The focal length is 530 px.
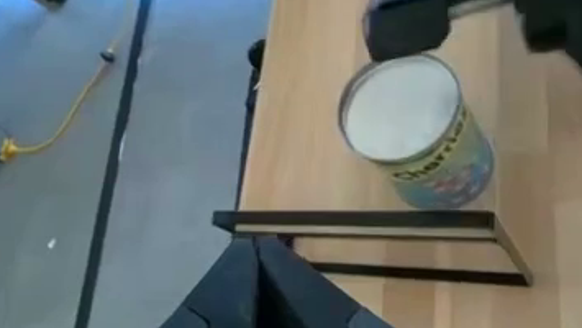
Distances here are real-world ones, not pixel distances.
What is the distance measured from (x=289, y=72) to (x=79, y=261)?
1716 millimetres

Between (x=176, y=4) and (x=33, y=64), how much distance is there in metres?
0.954

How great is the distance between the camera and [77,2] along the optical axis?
2.622 m

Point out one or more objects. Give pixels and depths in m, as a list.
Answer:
- pale-lidded can (413,133): 0.297 m

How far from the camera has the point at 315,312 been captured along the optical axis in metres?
0.074

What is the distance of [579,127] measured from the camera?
0.502 metres

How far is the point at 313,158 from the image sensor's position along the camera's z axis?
17.17 inches

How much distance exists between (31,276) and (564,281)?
2.047m

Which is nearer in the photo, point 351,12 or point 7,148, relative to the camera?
point 351,12

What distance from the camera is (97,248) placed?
1.908 metres

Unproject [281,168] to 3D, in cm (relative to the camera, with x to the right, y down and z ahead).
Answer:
(-1.0, 0.3, 44.6)

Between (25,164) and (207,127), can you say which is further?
(25,164)

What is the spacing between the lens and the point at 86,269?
6.221 ft

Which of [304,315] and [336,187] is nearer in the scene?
[304,315]

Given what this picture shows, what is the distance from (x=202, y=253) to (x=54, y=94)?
4.216 ft

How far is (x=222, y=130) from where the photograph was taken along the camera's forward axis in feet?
5.998

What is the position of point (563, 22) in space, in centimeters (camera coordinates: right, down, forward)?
(9.8, -5.2, 21.2)

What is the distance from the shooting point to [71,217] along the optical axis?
2.039 meters
